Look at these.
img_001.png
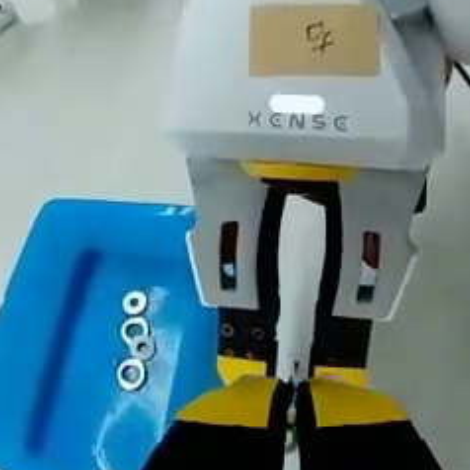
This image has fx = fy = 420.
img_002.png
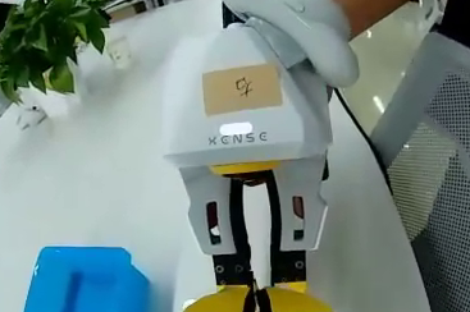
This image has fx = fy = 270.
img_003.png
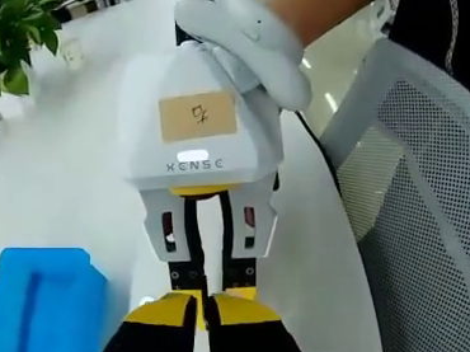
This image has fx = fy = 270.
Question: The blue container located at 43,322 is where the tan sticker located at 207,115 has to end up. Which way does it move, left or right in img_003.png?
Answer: Left

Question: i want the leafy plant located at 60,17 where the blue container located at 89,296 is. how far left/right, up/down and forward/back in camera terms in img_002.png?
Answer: Right: 22 cm, then down: 44 cm, then back: 16 cm

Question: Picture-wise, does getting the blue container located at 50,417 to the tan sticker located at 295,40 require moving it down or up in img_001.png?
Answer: Up

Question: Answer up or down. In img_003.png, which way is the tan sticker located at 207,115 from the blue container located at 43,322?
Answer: Up

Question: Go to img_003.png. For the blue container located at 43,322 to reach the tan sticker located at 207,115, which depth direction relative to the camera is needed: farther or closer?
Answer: Closer

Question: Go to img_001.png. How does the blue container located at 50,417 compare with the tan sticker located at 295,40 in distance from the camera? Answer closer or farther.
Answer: Farther

